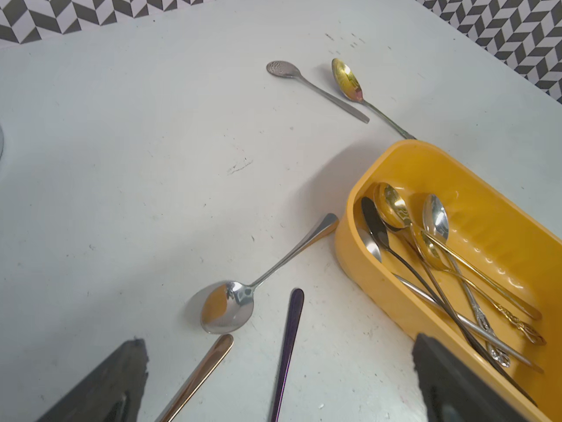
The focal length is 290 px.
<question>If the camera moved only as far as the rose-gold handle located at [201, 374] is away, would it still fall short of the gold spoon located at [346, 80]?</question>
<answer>Yes.</answer>
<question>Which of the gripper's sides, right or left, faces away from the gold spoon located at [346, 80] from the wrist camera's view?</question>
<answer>Left.</answer>
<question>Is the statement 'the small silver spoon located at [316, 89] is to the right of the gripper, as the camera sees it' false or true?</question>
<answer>True.</answer>
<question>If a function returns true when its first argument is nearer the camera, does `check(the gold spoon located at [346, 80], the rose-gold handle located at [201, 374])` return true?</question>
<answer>No.</answer>
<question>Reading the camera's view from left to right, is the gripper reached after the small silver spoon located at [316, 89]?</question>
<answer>No.</answer>
